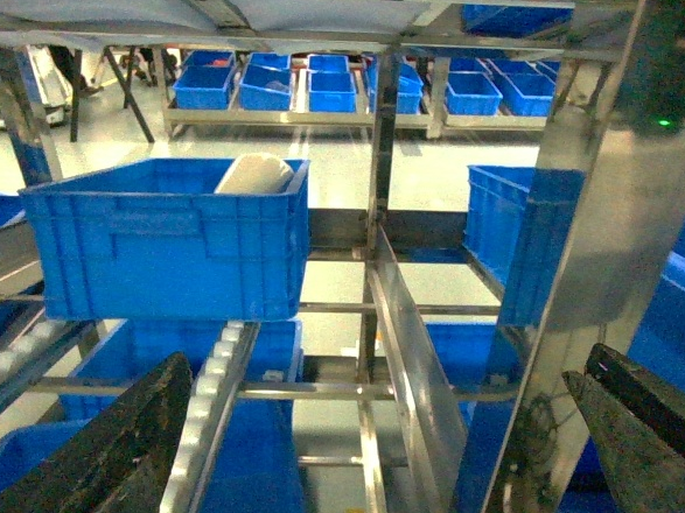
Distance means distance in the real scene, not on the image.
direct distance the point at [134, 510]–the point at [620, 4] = 16.9 cm
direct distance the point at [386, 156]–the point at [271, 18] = 43.5 cm
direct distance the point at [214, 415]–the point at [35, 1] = 41.6 cm
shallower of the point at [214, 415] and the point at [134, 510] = The point at [134, 510]
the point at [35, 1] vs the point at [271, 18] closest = The point at [35, 1]
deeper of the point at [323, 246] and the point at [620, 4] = The point at [323, 246]
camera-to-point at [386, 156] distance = 89.9 cm
